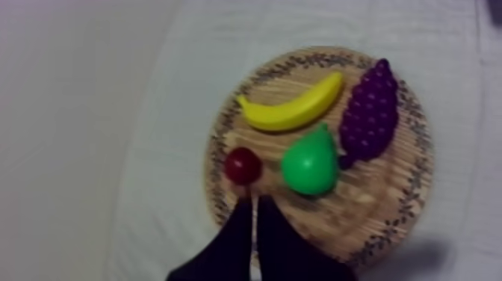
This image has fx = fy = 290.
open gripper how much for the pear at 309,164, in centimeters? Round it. approx. 7 cm
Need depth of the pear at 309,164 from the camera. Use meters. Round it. approx. 0.32 m
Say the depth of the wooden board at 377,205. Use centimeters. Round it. approx. 33 cm
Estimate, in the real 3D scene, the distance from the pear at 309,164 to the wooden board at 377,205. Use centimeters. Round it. approx. 10 cm
